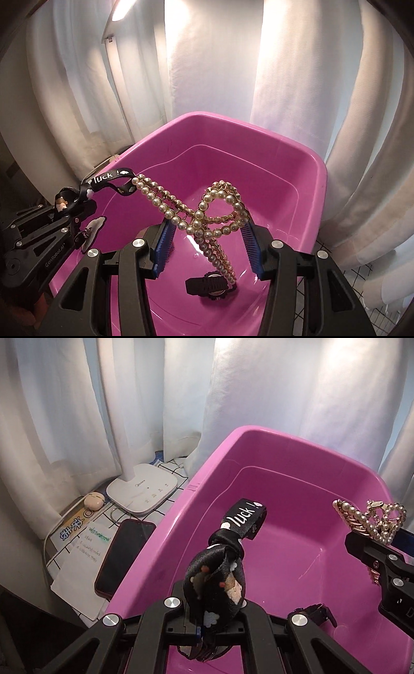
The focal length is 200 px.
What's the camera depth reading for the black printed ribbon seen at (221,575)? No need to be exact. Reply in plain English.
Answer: The black printed ribbon seen at (221,575) sits 8 centimetres from the camera.
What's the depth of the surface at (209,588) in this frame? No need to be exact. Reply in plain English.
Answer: From the lens, the surface at (209,588) is about 8 centimetres away.
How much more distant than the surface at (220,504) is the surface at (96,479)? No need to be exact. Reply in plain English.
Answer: The front-to-back separation from the surface at (220,504) back to the surface at (96,479) is 15 centimetres.
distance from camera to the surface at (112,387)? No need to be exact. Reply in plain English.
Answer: Relative to the camera, the surface at (112,387) sits at a depth of 28 centimetres.
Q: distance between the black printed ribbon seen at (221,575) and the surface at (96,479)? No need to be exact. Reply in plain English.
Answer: Taking depth into account, the black printed ribbon seen at (221,575) and the surface at (96,479) are 42 centimetres apart.
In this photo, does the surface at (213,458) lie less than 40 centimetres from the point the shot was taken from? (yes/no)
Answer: Yes.
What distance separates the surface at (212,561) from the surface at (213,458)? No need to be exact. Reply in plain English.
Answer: The vector from the surface at (212,561) to the surface at (213,458) has a length of 14 centimetres.
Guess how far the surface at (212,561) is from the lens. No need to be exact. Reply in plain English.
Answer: The surface at (212,561) is at a depth of 8 centimetres.
